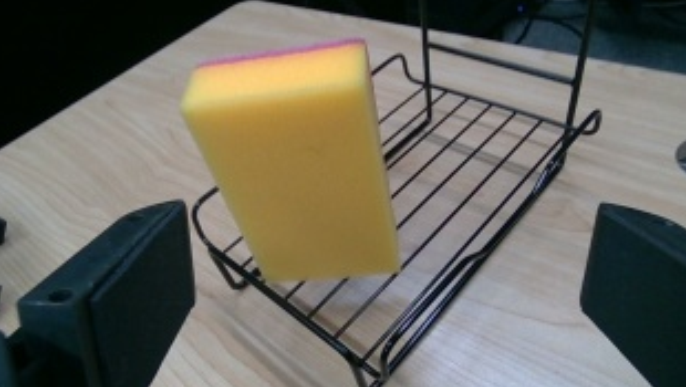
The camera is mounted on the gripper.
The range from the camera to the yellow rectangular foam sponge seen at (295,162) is 7.4 inches.
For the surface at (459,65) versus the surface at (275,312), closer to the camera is the surface at (275,312).
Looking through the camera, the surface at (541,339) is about 9.1 inches away.
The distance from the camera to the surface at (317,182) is 7.6 inches.
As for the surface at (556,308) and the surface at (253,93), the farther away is the surface at (556,308).
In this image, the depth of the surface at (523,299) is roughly 9.8 inches.
